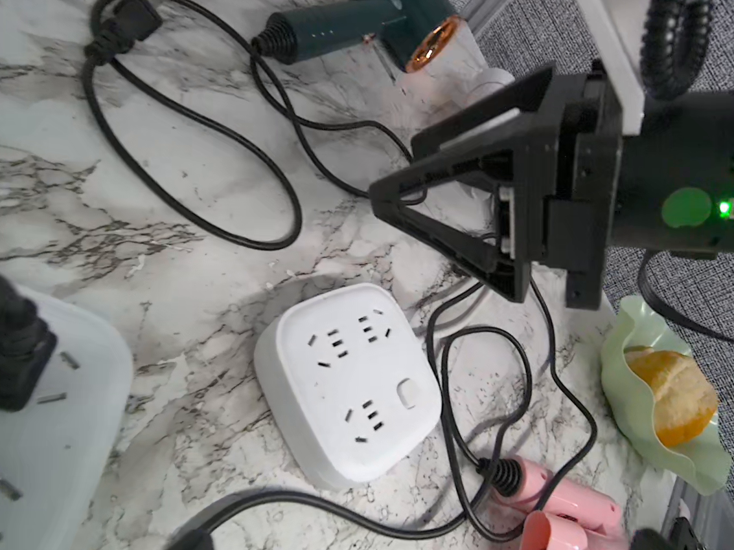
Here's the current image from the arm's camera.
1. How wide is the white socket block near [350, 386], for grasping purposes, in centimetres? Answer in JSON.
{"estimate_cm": 9.8}
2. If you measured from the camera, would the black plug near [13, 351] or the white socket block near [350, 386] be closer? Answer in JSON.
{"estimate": "black plug"}
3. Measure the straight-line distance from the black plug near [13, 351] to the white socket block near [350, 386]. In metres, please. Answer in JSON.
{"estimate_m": 0.136}
